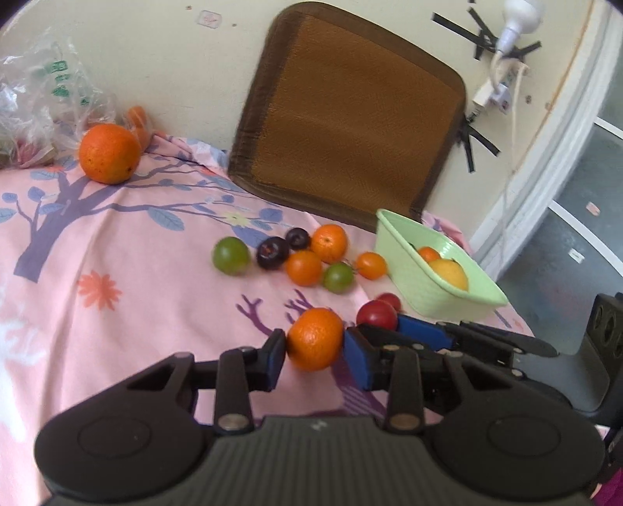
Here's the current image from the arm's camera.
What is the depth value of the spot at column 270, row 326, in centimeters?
Around 19.8 cm.

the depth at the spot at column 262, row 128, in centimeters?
It's 40.6 cm away.

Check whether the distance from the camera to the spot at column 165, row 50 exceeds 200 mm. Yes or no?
yes

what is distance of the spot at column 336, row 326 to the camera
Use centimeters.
Approximately 14.0 cm.

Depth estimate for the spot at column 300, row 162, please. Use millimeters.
451 mm from the camera.

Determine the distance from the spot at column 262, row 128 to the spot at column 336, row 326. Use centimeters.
Roughly 37.3 cm.

